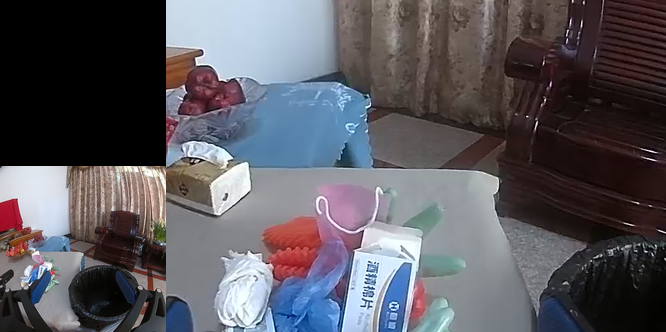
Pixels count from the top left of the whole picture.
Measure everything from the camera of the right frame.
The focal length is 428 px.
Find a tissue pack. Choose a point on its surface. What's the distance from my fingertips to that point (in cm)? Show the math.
Where the fingertips would meet: pixel (365, 285), depth ≈ 13.1 cm
Tissue pack: pixel (206, 179), depth ≈ 56.8 cm
Forward = object depth - fingertip depth = 56.8 - 13.1 = 43.7 cm
Right of the fingertips ≈ -22.3 cm
Down from the fingertips ≈ -3.0 cm
Distance = sqrt(forward^2 + right^2 + down^2) = sqrt(43.7^2 + (-22.3)^2 + (-3.0)^2) = 49.2 cm
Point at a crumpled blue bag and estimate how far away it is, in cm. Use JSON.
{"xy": [307, 314], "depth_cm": 33.8}
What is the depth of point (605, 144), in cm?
117.0
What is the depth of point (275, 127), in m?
0.91
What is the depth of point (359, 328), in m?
0.34
